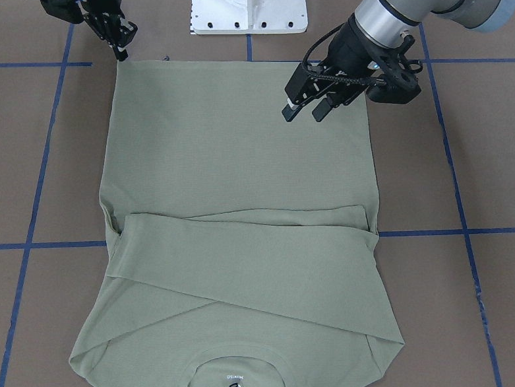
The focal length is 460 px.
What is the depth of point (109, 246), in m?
0.807
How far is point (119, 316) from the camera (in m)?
0.755
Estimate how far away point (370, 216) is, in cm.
84.9
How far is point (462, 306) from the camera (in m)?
0.797
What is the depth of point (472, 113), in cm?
96.6
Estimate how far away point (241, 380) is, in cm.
72.9
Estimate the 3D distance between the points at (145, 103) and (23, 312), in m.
0.444
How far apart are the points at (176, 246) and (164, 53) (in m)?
0.446
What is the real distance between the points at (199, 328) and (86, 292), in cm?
20.7
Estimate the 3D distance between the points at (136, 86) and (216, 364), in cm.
57.7
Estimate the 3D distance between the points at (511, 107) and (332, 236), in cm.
50.0
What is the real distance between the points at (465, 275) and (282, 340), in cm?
34.8
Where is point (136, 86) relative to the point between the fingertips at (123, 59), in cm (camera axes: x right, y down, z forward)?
3.3, 6.1, -1.8
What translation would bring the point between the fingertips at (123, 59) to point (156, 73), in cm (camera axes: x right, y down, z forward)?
7.2, 3.2, -0.5
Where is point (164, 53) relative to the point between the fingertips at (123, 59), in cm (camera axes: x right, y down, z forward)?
8.0, -1.9, 2.9
